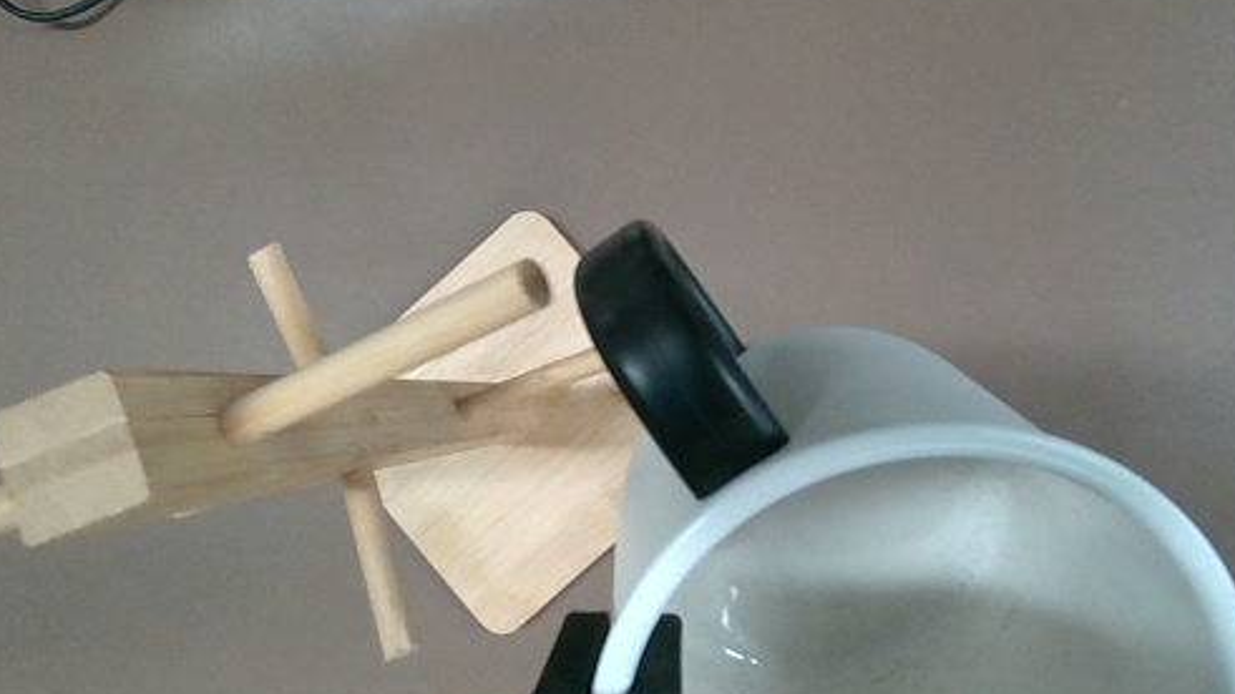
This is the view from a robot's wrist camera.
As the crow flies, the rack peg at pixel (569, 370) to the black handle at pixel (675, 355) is 34cm.
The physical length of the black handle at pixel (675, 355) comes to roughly 4cm.
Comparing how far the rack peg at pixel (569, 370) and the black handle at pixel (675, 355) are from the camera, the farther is the rack peg.
